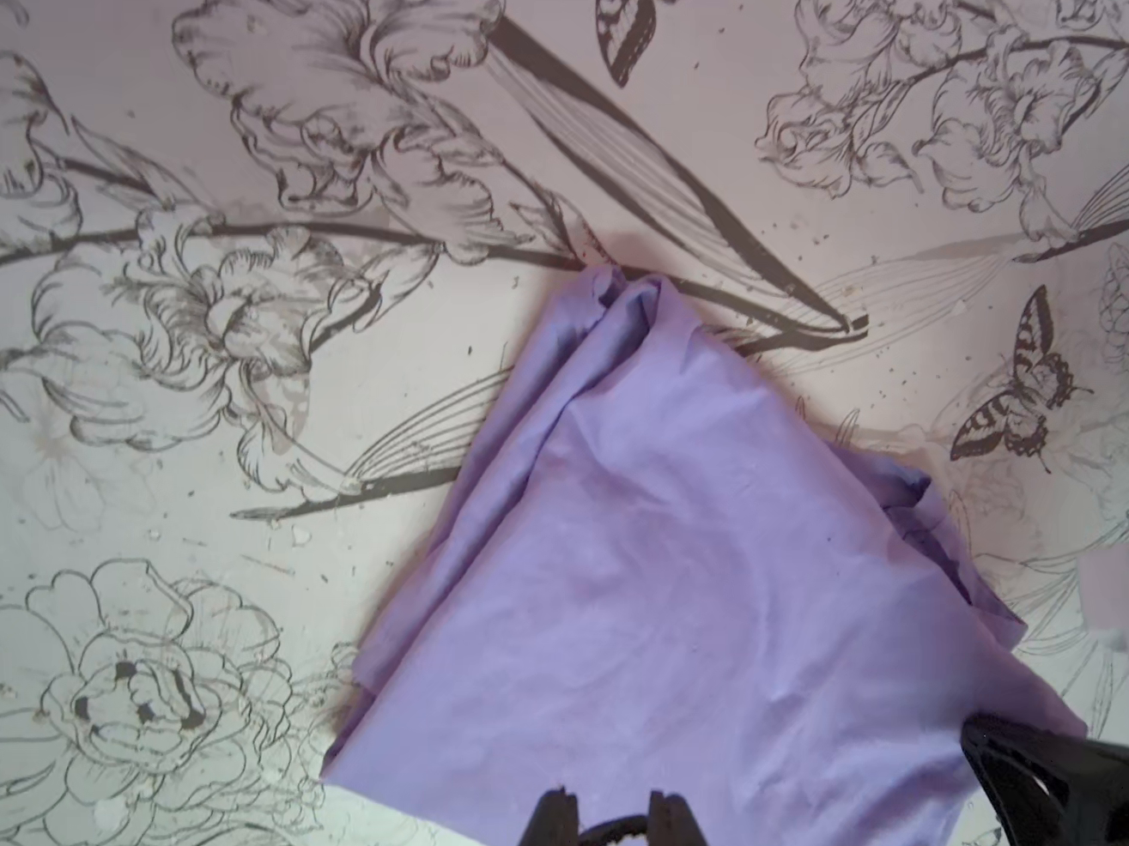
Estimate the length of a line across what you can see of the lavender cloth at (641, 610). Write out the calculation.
True size ≈ 24.4 cm
Edge pixels: (446, 504), (972, 790)
Size in the image = √((972 - 446)² + (790 - 504)²) = 599 px
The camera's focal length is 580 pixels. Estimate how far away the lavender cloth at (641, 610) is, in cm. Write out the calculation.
Distance = focal length · true size / size in the image = 580 · 24.4 / 599 = 23.6 cm
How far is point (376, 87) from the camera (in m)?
0.202
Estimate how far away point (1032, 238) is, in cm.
27.8
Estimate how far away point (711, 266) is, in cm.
24.2
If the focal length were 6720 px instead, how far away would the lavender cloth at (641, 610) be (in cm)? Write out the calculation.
Distance = focal length · true size / size in the image = 6720 · 24.4 / 599 = 273.7 cm
